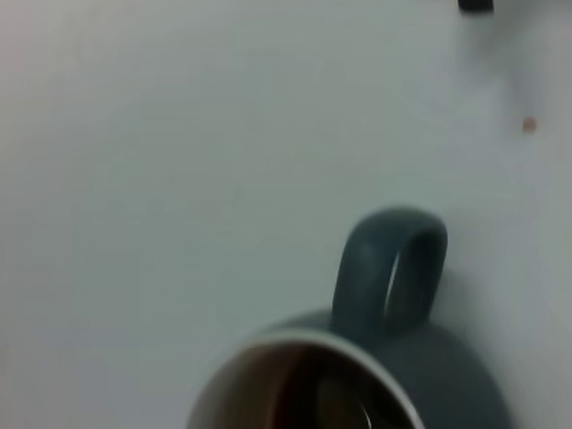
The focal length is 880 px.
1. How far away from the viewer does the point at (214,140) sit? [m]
0.357 m
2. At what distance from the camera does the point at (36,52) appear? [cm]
39.8 cm
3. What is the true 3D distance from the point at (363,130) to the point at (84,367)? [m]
0.158 m
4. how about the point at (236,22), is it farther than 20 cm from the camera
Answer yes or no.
Yes
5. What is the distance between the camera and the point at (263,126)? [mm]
348 mm
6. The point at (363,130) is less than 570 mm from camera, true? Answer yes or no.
Yes
